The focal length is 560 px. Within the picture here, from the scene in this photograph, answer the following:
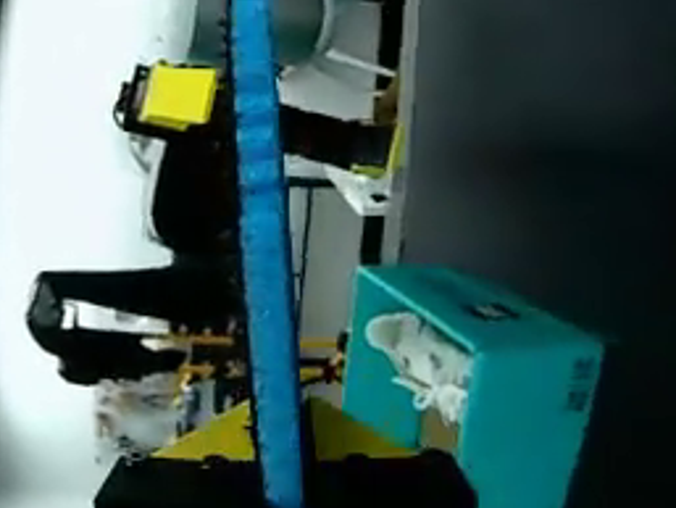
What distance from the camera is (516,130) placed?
0.627 metres

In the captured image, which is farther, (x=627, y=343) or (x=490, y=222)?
(x=490, y=222)

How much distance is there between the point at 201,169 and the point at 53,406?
3508 mm

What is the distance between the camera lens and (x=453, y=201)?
79.6cm

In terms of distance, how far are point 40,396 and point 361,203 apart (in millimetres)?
2378

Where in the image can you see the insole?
[256,175]

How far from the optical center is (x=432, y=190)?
0.875 metres

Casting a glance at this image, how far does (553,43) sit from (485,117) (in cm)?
17.1

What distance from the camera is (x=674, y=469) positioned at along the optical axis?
35.9 centimetres

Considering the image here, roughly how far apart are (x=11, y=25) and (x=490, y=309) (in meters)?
3.312

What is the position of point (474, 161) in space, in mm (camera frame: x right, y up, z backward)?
(187, 122, -733)

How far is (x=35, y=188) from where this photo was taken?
2905mm

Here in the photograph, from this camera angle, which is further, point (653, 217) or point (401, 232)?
point (401, 232)

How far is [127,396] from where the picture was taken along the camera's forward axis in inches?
127.70

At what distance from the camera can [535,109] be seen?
1.940 ft

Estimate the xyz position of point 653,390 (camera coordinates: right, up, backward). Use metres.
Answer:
(0.260, -0.119, -0.397)

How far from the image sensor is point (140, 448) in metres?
3.323

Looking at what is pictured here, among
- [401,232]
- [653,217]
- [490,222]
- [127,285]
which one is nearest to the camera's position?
[653,217]
